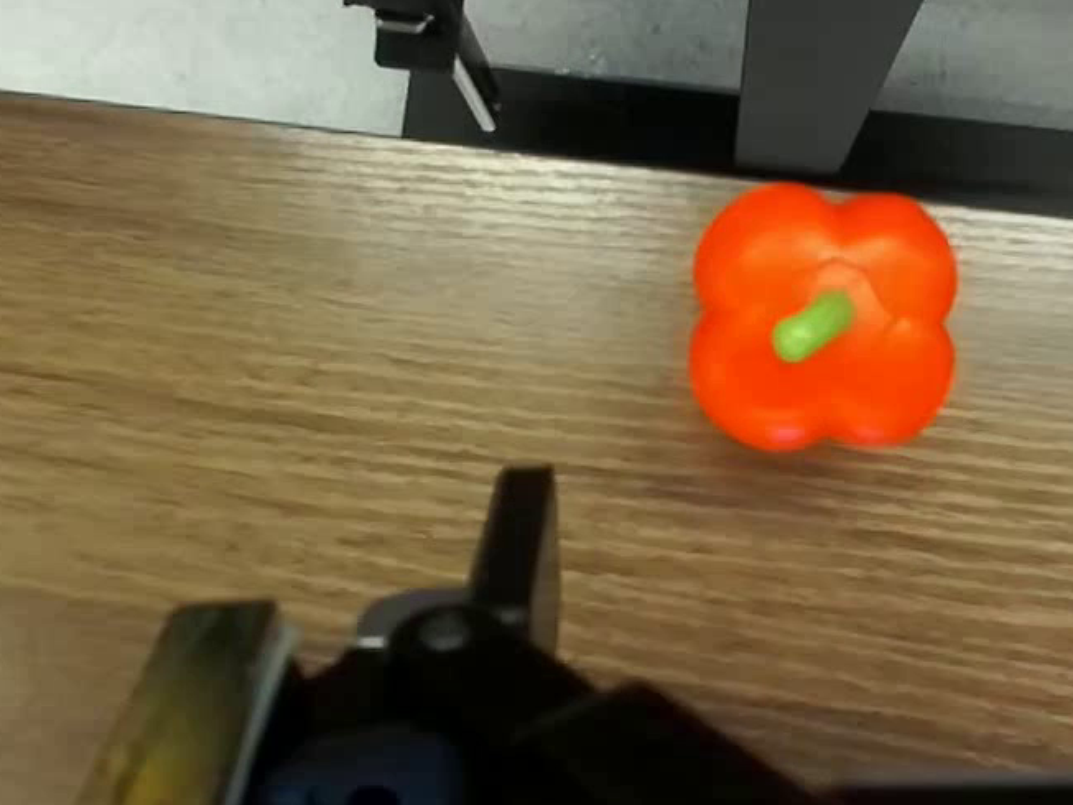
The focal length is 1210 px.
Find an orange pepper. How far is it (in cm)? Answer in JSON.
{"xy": [830, 321], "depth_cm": 19.1}
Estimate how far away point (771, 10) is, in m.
0.567
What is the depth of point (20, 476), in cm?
26.7
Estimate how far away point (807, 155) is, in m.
0.811
